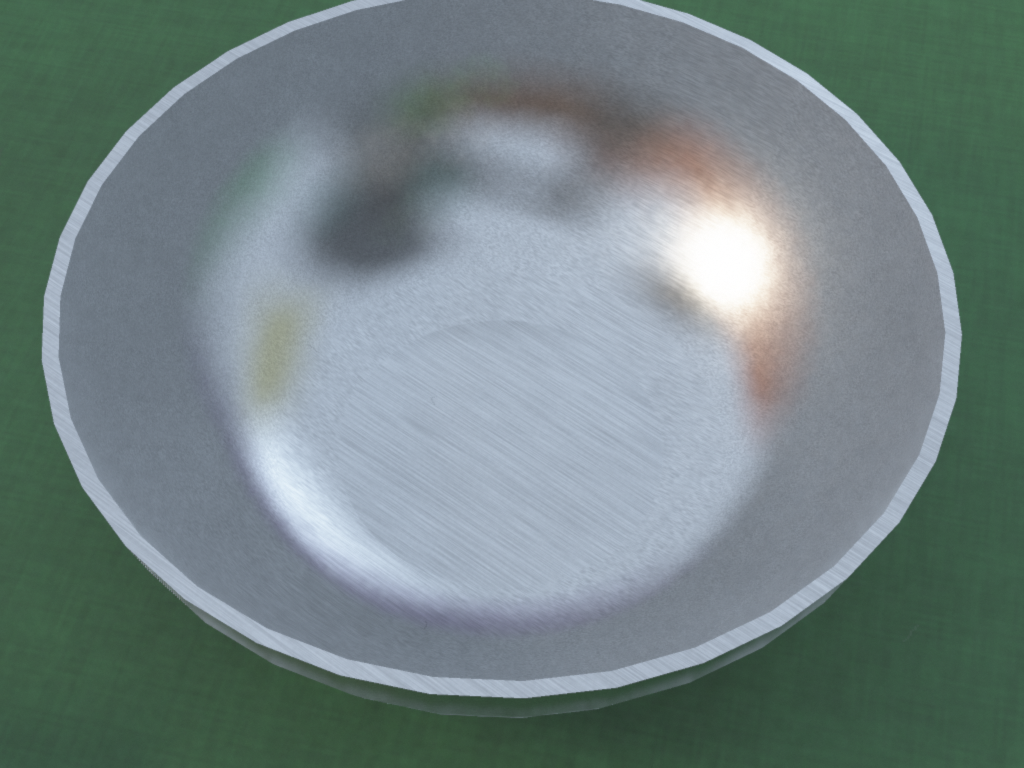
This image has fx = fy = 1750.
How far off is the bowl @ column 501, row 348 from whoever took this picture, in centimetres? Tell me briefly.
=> 38.6 cm or so.
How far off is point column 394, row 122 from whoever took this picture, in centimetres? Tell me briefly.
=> 38.9 cm or so.
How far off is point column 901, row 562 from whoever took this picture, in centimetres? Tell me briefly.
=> 35.9 cm or so.
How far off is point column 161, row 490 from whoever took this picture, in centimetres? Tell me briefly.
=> 33.4 cm or so.
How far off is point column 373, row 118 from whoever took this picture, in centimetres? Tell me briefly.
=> 38.7 cm or so.
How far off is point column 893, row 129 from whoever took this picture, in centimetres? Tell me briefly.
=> 43.4 cm or so.
